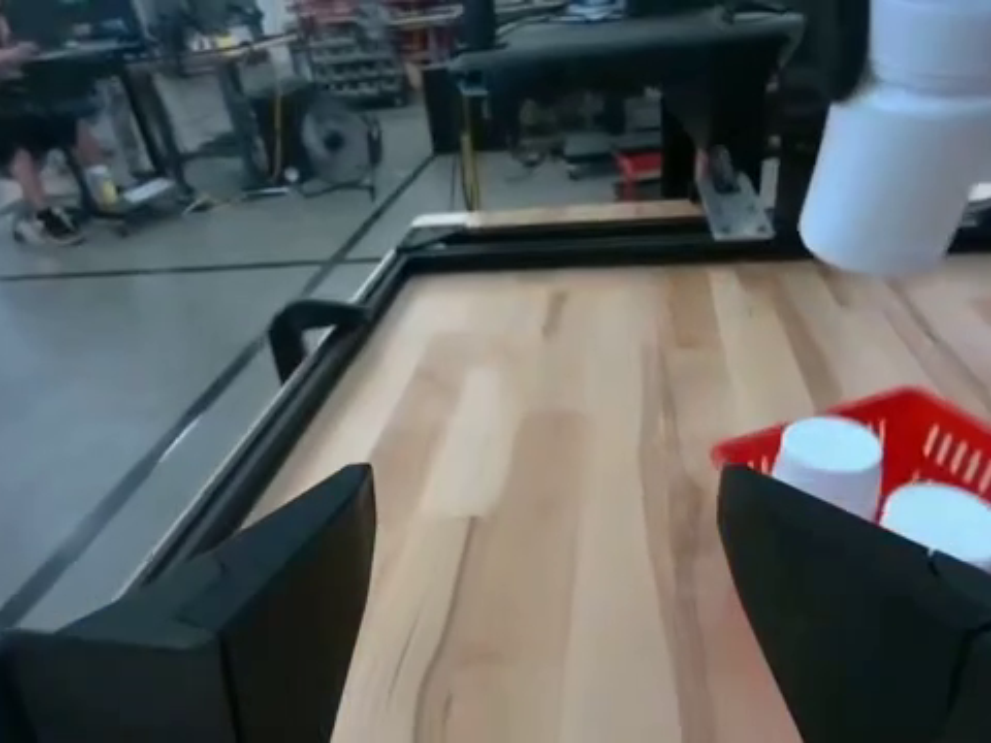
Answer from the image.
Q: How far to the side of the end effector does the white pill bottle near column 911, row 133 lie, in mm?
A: Right 88 millimeters.
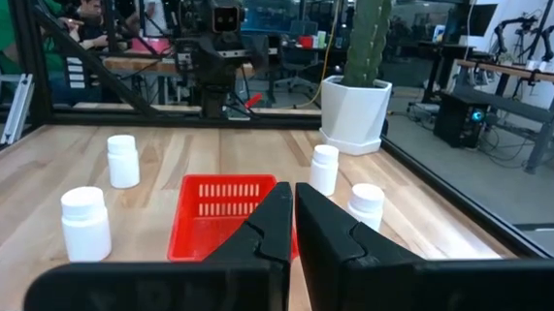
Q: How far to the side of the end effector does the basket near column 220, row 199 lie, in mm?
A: Left 73 millimeters.
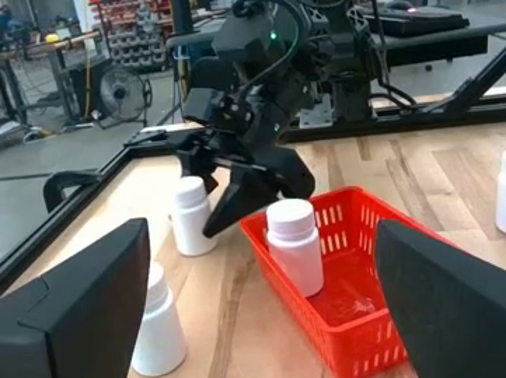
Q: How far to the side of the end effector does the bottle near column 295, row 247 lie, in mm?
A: Right 43 millimeters.
